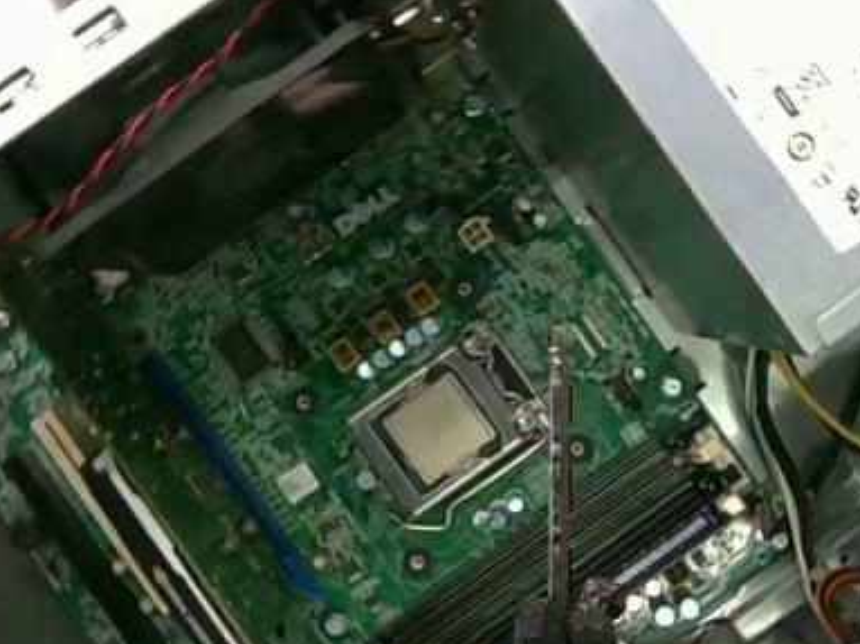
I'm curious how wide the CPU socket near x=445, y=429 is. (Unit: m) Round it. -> 0.05 m
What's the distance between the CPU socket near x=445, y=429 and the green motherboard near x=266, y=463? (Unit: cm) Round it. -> 7 cm
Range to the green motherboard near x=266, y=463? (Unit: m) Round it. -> 0.34 m
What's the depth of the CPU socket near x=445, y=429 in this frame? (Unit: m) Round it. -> 0.34 m
